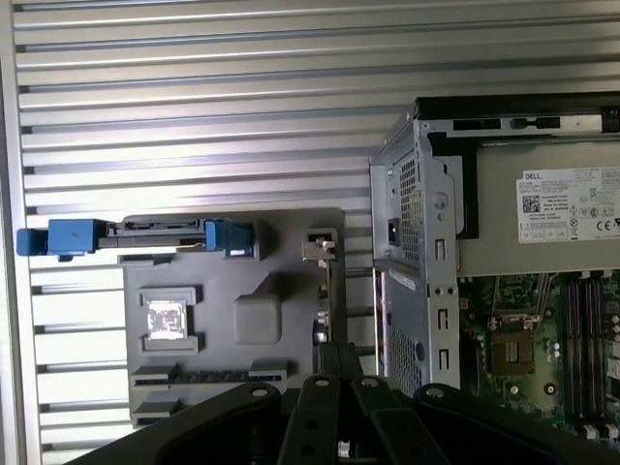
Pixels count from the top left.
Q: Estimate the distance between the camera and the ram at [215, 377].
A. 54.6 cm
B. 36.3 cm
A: B.
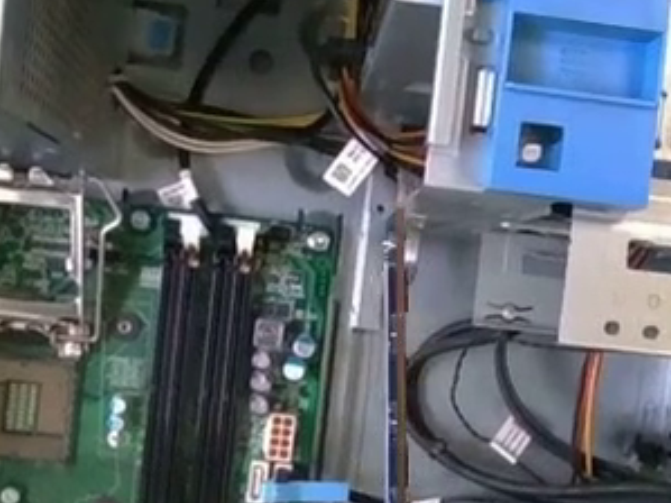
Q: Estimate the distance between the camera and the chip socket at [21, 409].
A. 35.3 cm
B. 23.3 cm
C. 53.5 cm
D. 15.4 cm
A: A.
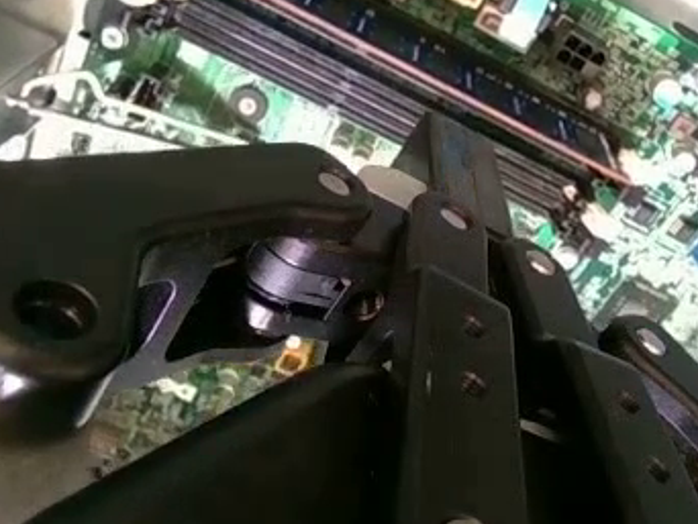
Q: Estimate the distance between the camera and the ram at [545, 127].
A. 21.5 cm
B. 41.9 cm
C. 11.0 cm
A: A.
